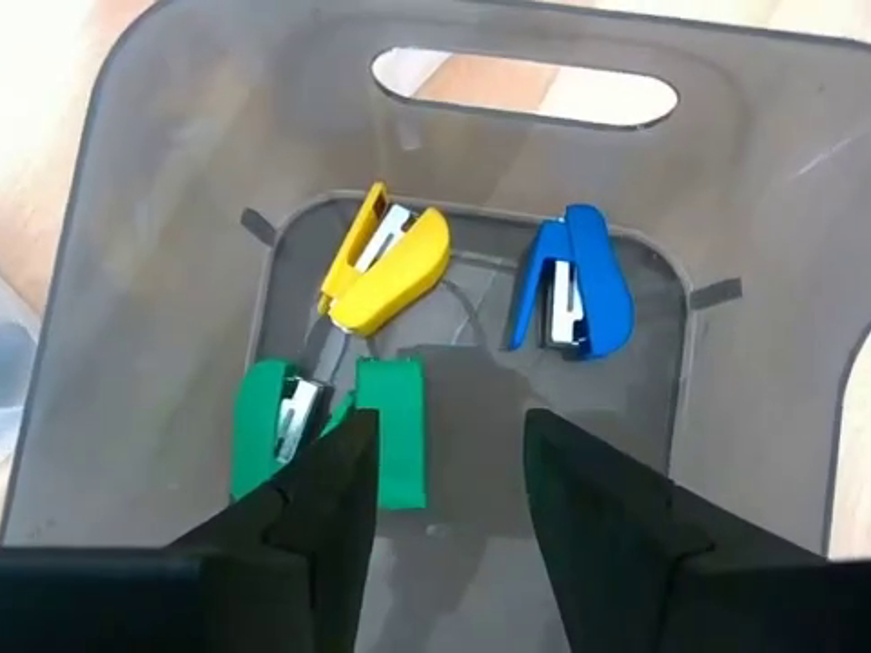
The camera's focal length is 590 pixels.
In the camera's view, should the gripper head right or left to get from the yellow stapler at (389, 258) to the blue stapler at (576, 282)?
Right.
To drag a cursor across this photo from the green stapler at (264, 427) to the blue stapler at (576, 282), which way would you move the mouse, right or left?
Right.
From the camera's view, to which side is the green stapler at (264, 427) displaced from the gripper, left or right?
Left.
